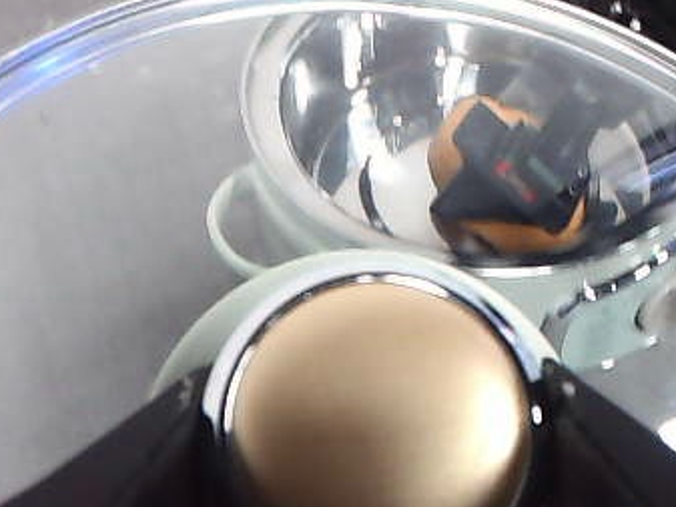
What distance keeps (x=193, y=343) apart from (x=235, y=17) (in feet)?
0.257

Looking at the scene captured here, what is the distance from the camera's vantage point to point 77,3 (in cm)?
68.7

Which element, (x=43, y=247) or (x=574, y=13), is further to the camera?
(x=43, y=247)

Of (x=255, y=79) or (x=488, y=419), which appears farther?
(x=255, y=79)

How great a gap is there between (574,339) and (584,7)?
14.6 centimetres

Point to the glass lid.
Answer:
[21,249]

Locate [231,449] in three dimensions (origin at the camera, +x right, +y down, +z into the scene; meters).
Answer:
(-0.012, 0.023, 0.108)

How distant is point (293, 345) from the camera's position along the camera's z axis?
110 millimetres

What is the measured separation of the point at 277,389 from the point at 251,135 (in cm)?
26.3

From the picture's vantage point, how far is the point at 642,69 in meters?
0.193

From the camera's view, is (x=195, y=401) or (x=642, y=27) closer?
(x=195, y=401)

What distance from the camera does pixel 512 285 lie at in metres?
0.366

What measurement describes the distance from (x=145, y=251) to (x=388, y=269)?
1.487ft

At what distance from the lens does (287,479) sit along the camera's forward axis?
0.344 feet

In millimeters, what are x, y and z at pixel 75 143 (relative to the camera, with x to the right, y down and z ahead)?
(-173, -73, 606)

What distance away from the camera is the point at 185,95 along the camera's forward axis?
24.50 inches

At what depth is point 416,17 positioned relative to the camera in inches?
7.88

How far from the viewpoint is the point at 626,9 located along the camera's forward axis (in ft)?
1.119
